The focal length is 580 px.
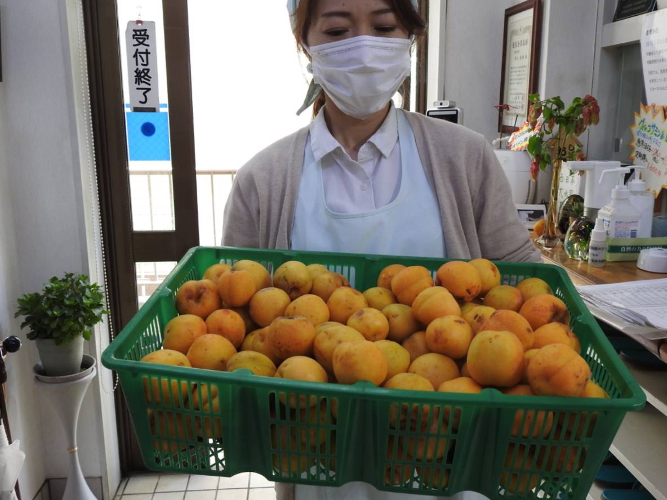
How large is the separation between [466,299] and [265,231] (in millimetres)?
555

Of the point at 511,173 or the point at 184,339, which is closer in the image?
the point at 184,339

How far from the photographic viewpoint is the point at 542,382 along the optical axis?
663 mm

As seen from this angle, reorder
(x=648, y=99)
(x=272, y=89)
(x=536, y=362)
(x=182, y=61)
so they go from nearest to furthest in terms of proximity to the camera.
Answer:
(x=536, y=362) → (x=648, y=99) → (x=182, y=61) → (x=272, y=89)

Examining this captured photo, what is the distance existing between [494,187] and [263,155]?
522 mm

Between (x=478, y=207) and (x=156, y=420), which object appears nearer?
(x=156, y=420)

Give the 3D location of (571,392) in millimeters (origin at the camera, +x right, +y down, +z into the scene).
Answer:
(262, 157, 637)

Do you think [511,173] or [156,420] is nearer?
[156,420]

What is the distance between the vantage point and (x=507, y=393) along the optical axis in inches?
28.4

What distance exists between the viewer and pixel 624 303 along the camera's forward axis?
1.32 m

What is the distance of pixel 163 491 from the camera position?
2.74 metres

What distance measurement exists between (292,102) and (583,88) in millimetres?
3421

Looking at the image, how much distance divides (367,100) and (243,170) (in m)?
0.33

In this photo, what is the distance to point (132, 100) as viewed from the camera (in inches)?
100

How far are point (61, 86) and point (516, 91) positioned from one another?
1.97 metres

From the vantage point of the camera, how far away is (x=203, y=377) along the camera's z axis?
0.67m

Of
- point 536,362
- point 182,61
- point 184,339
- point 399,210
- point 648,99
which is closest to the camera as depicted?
point 536,362

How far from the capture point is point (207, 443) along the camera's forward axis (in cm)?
74

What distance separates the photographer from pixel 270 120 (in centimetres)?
589

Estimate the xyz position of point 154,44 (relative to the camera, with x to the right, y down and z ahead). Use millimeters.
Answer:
(-773, -890, 2499)

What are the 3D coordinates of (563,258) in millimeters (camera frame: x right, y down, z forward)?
(771, 27, 1933)

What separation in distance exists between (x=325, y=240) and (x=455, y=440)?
650 mm

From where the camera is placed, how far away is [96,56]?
248 centimetres
